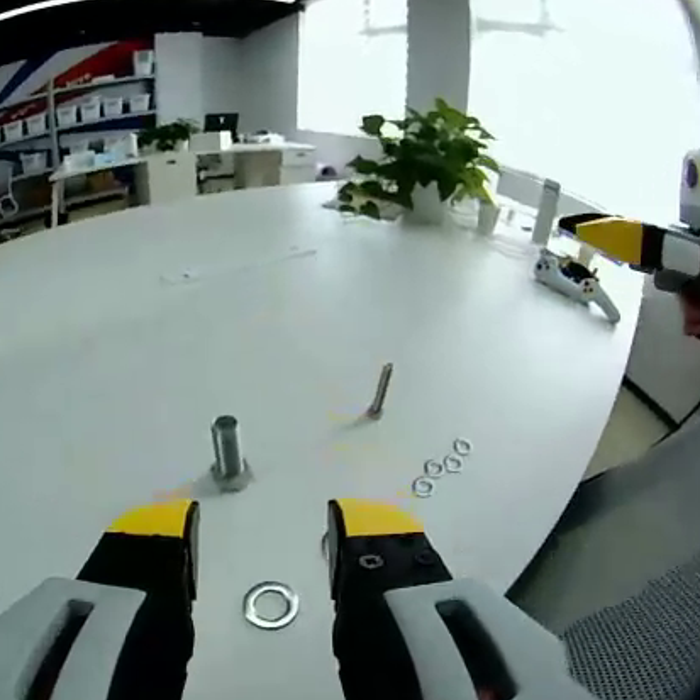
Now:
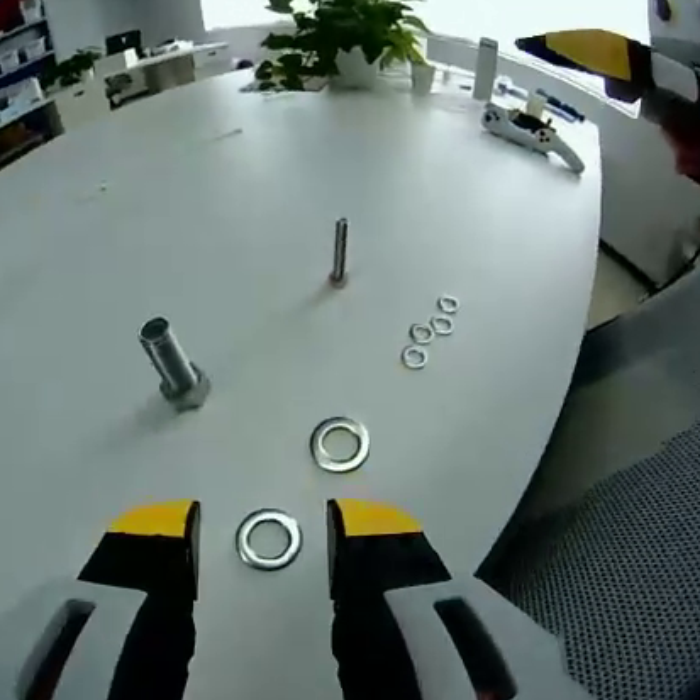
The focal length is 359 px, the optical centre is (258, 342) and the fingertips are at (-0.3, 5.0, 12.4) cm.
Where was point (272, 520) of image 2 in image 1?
[276, 591]
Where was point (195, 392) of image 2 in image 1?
[239, 478]
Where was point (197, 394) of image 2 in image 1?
[240, 480]
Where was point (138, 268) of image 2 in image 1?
[206, 363]
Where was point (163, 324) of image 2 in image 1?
[233, 422]
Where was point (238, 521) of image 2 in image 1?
[246, 588]
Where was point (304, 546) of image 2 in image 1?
[300, 614]
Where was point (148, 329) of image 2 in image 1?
[219, 422]
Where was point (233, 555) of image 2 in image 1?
[239, 615]
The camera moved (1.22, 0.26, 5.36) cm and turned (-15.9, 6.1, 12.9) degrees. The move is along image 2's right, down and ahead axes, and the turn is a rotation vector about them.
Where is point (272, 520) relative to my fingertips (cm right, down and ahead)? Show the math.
In image 1: (276, 591)
Lens distortion: too large to triangulate
Depth by eye ≈ 18.4 cm
Right of the camera ≈ 0.8 cm
Down from the camera ≈ 10.0 cm
From the fingertips = (right, down, depth) − fingertips = (0.8, 10.0, 18.4) − (-0.3, 5.0, 12.4) = (1.1, 5.0, 6.0) cm
Between the fingers? no
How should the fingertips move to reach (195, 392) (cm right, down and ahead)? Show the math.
In image 1: (239, 478)
Lens distortion: too large to triangulate
Depth by eye ≈ 22.5 cm
Right of the camera = (x − centre x) × depth ÷ focal length = (195 − 258) × 22.5 ÷ 359 = -3.9 cm
Down from the camera = (y − centre y) × depth ÷ focal length = (392 − 342) × 22.5 ÷ 359 = 3.1 cm
From the fingertips = (right, down, depth) − fingertips = (-3.9, 3.1, 22.5) − (-0.3, 5.0, 12.4) = (-3.6, -1.9, 10.1) cm
Between the fingers? no
